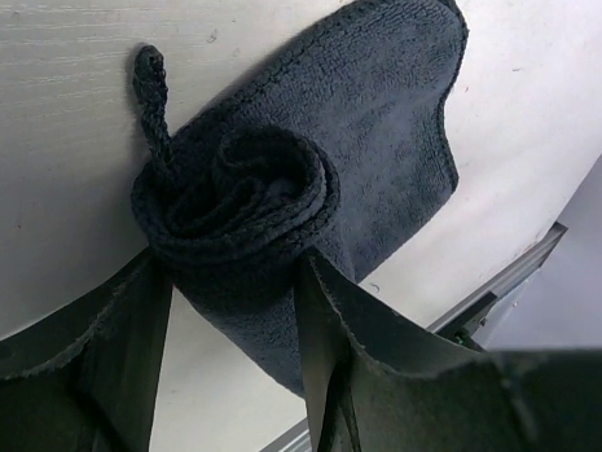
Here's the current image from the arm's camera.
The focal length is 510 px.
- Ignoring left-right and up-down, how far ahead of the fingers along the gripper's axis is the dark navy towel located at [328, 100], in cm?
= 3.4
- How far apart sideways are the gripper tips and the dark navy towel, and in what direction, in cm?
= right by 2.9
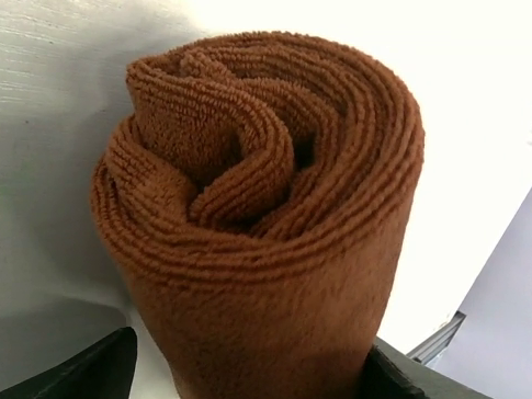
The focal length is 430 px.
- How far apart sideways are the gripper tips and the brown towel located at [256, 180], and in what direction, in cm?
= right by 0.6
